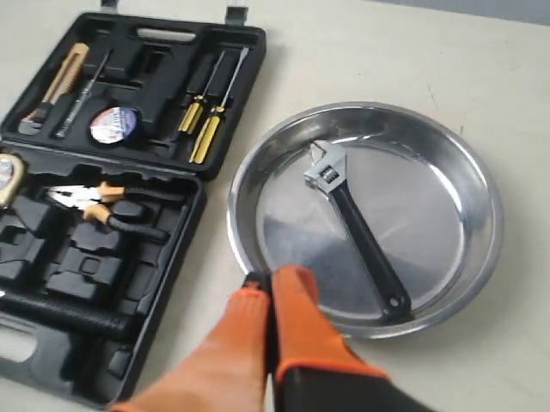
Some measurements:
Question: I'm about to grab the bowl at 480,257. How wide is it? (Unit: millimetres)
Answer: 236 mm

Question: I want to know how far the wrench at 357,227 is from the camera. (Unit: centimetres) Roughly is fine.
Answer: 40 cm

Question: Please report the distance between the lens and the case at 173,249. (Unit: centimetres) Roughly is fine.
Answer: 39 cm

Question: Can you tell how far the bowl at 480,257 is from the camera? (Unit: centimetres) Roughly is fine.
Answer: 35 cm

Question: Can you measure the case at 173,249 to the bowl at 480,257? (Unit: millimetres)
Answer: 267 mm

